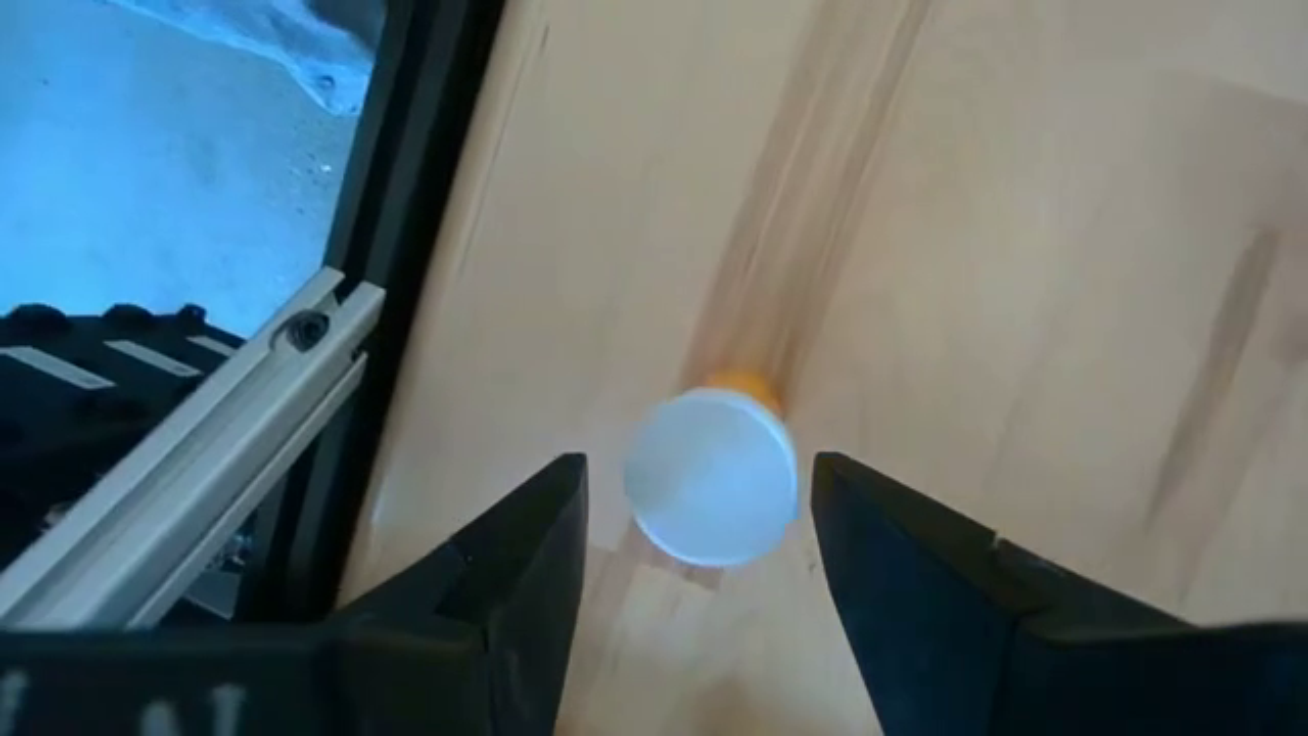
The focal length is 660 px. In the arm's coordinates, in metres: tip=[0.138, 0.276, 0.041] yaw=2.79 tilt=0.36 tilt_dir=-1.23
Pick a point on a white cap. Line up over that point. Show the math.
White cap: at (710, 473)
Going straight down, the gripper lands at: (717, 475)
Offset right in the picture ≈ 0.001 m
Offset up in the picture ≈ 0.004 m
Picture right, in the arm's axes = (cos(yaw), sin(yaw)) = (cos(2.79), sin(2.79)) = (-0.939, 0.344)
Picture up, in the arm's axes = (-sin(yaw), cos(yaw)) = (-0.344, -0.939)
Move = offset right · picture right + offset up · picture up = 0.001 · (-0.939, 0.344) + 0.004 · (-0.344, -0.939) = (-0.002, -0.003) m
Target = tip + move = (0.138, 0.276) + (-0.002, -0.003) = (0.136, 0.273) m
Length of the move = √((-0.002)² + (-0.003)²) = 0.004 m
Lined up before the move (within 0.02 m)? 0.004 < 0.02, so yes
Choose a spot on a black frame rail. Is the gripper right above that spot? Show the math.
Black frame rail: at (407, 225)
Going straight down, the gripper lands at: (717, 475)
Offset right in the picture ≈ -0.086 m
Offset up in the picture ≈ 0.048 m
Picture right, in the arm's axes = (cos(yaw), sin(yaw)) = (cos(2.79), sin(2.79)) = (-0.939, 0.344)
Picture up, in the arm's axes = (-sin(yaw), cos(yaw)) = (-0.344, -0.939)
Move = offset right · picture right + offset up · picture up = -0.086 · (-0.939, 0.344) + 0.048 · (-0.344, -0.939) = (0.064, -0.075) m
Target = tip + move = (0.138, 0.276) + (0.064, -0.075) = (0.202, 0.201) m
Length of the move = √(0.064² + (-0.075)²) = 0.099 m
Lined up (within 0.02 m)? 0.099 ≥ 0.02, so no
